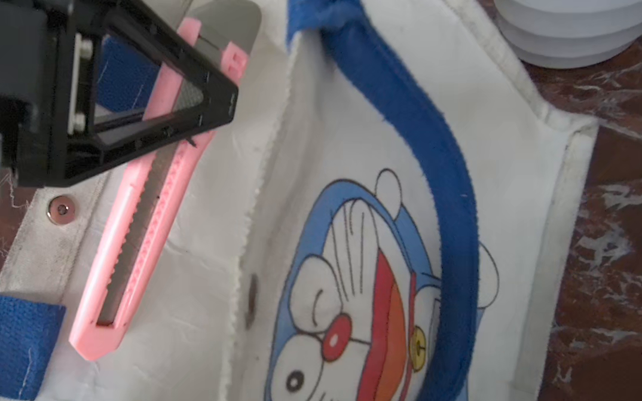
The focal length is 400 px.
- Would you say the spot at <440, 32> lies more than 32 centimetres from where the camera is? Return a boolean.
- False
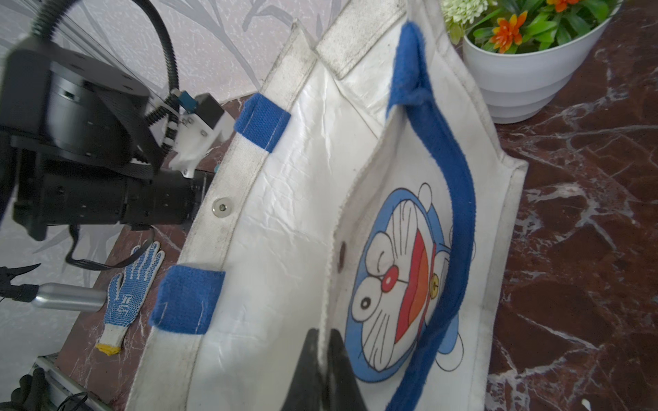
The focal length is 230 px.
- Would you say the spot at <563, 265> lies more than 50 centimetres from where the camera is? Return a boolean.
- False
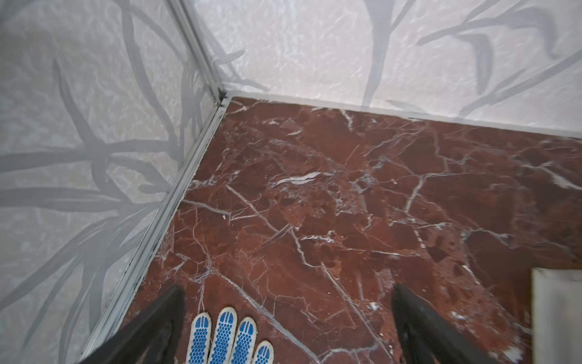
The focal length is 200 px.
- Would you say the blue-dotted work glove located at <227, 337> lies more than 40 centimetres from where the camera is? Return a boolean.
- False
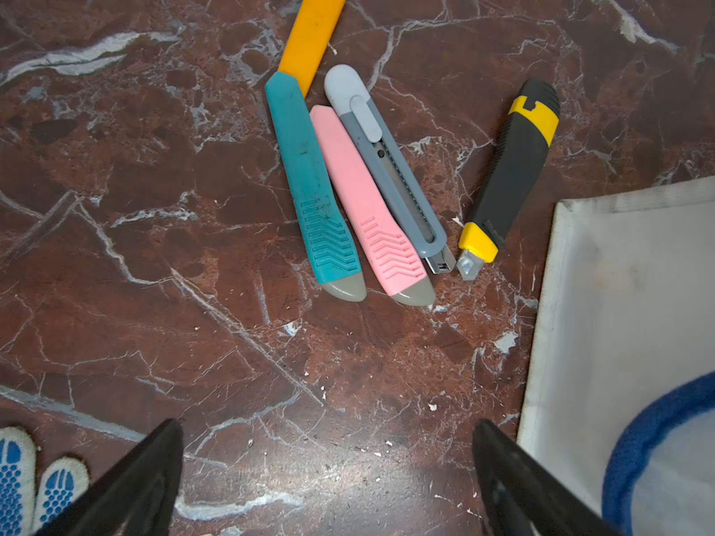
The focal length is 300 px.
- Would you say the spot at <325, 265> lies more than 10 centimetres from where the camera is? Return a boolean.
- True
